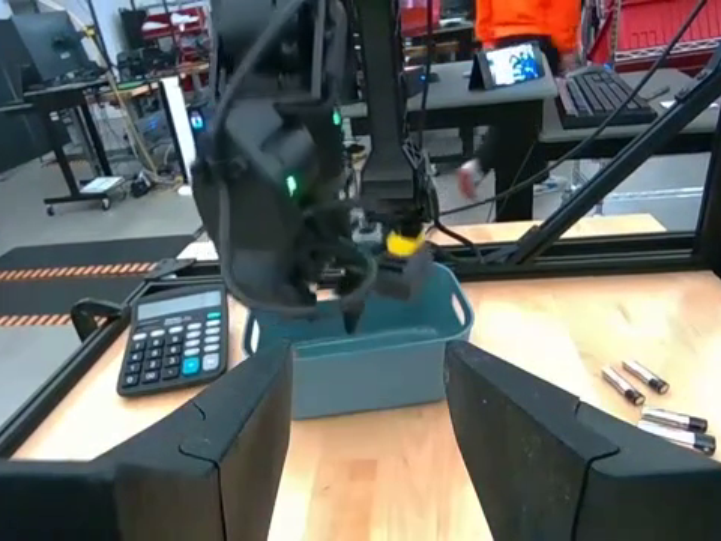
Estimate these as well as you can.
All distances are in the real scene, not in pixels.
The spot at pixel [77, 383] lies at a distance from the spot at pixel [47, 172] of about five hundred sixty centimetres.
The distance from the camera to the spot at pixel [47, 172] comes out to five hundred five centimetres.
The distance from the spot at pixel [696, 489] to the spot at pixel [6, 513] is six centimetres.
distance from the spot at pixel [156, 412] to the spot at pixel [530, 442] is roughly forty-eight centimetres
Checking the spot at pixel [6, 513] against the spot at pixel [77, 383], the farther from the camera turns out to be the spot at pixel [77, 383].
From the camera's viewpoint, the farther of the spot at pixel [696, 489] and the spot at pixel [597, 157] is the spot at pixel [597, 157].
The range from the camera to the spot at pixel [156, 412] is forty-seven centimetres.
